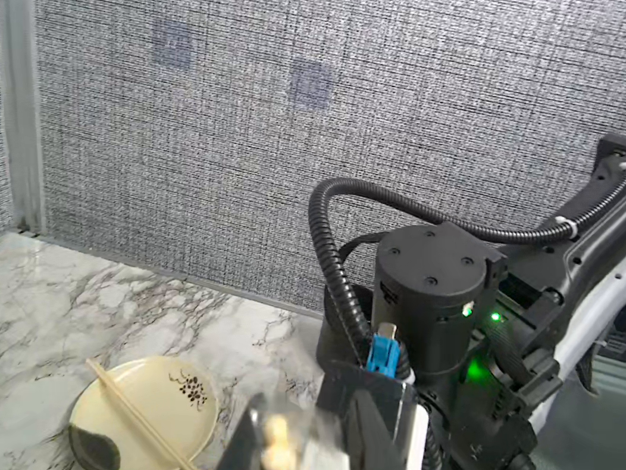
(1) With 200 millimeters more along my pointing direction, would I still be short of the cream plate near (152, 389)?
Solution: yes
(2) The gripper must shift which way to line up with the cream plate near (152, 389), left or right?
Solution: left
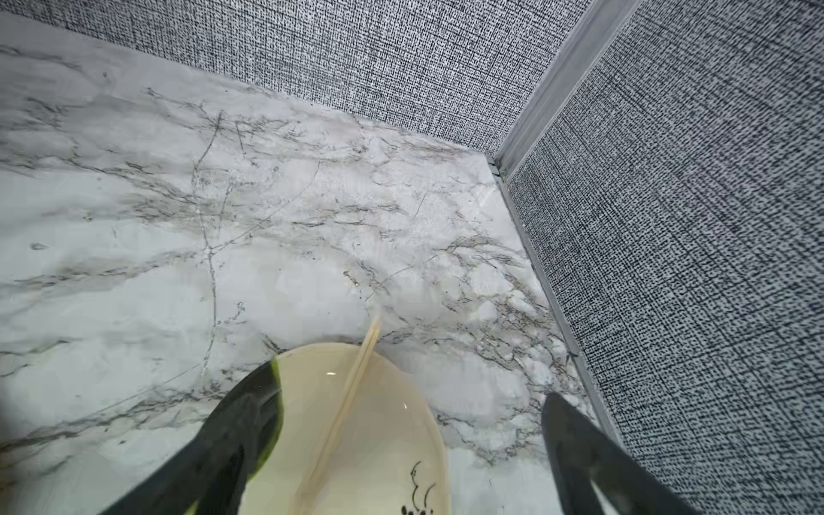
(3) With 140 millimeters more along my pointing direction, would I still be short of the pale bowl near (393, 427)?
Solution: no
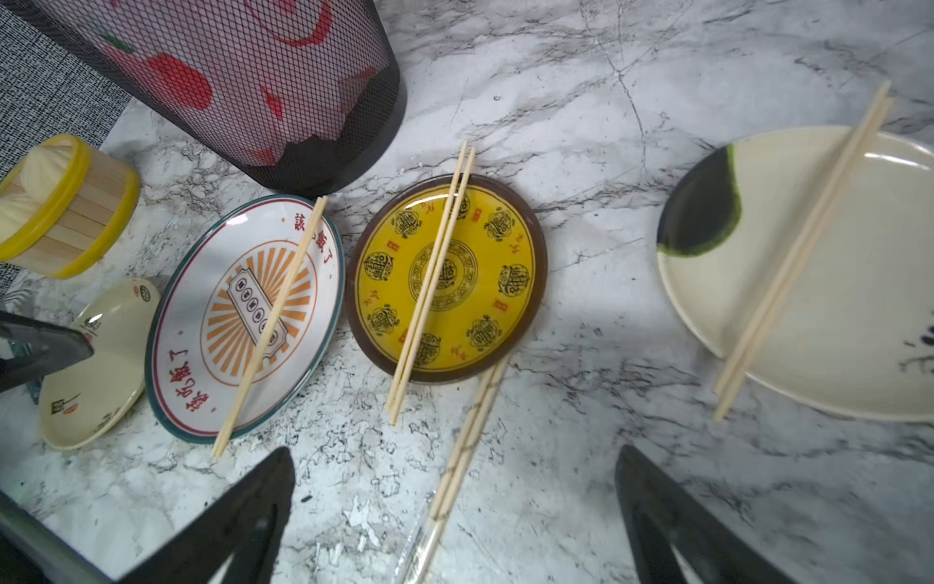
(4) With 90 millimeters more along my pointing direction, would I still be short of the sleeve near (419, 538)?
Solution: no
